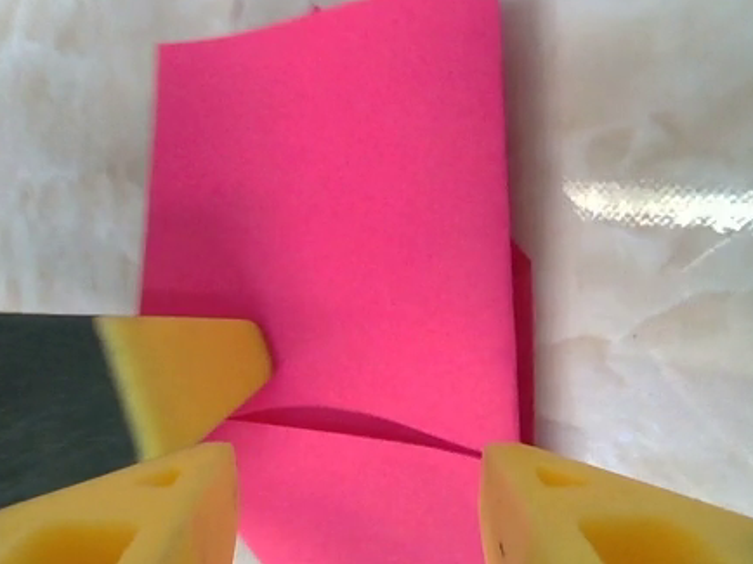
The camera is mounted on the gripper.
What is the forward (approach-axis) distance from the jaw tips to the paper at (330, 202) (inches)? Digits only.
3.4

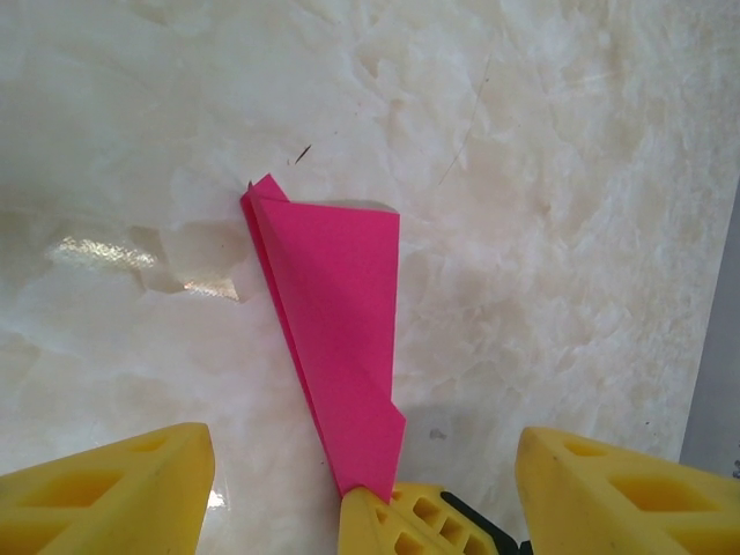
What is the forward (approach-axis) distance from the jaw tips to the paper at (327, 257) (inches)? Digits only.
4.1

